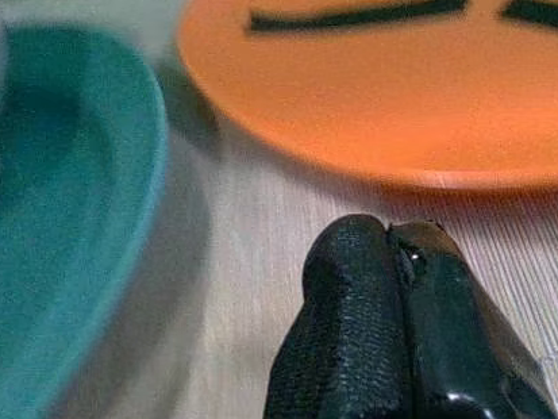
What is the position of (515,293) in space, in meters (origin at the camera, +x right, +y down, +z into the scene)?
(0.057, 0.021, 0.128)

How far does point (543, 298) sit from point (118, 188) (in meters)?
0.130

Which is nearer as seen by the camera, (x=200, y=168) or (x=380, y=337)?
(x=380, y=337)

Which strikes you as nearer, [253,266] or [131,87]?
[253,266]

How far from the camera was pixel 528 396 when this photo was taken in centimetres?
6.0

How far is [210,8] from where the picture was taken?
242 millimetres

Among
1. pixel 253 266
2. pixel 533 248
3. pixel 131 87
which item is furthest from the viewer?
pixel 131 87

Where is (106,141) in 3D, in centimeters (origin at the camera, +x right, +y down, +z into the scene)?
(-5.9, -2.3, 19.7)

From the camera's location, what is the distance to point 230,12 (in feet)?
0.787

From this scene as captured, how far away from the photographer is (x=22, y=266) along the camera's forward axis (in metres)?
0.184

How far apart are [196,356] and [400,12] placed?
0.149 meters

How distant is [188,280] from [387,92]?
3.48 inches

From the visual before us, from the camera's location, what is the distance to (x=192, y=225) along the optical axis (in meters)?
0.181

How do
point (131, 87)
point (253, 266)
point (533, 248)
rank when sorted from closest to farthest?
point (533, 248)
point (253, 266)
point (131, 87)

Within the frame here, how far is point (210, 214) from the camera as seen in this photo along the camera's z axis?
0.596 feet

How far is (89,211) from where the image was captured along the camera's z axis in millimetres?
187

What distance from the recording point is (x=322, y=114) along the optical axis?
0.591 feet

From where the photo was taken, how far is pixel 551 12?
7.22 inches

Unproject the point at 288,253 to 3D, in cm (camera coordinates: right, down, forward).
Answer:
(0.3, 1.3, 16.1)

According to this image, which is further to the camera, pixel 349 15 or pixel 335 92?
pixel 349 15

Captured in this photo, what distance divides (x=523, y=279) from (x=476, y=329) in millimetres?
77

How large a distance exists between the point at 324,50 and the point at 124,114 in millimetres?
76

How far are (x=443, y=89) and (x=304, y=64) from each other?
0.179ft
